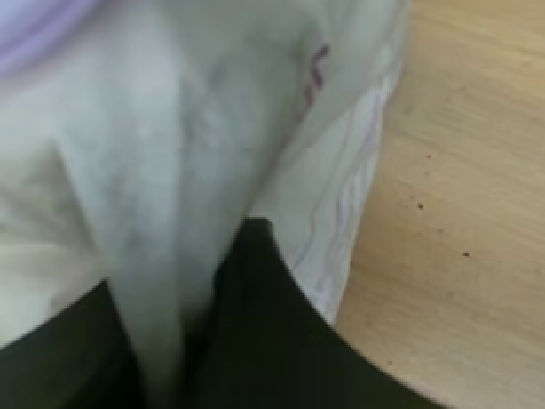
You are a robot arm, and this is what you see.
* **camera-to-spot at pixel column 244, row 312 distance:** 92 millimeters.
* **camera-to-spot at pixel column 503, row 388 distance:** 157 millimeters.
* **straight-line distance the spot at pixel column 503, row 388 to the spot at pixel column 396, row 304:** 29 millimeters.
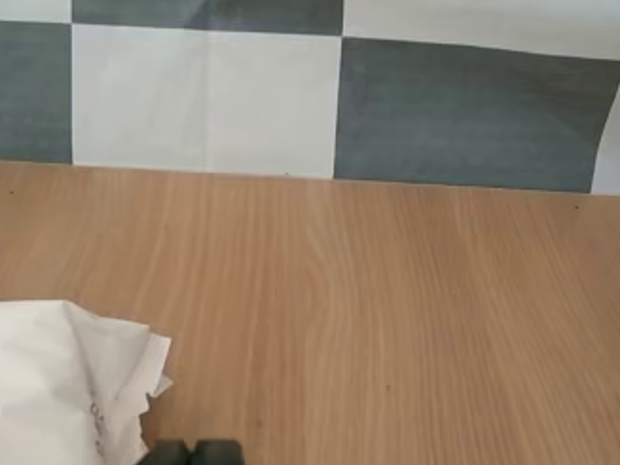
* **camera-to-spot at pixel column 520, row 285 distance:** 367 millimeters.
* **camera-to-spot at pixel column 205, row 31 distance:** 423 millimeters.
* **straight-line distance the spot at pixel column 605, row 186 to the spot at pixel column 596, row 380:** 173 millimeters.
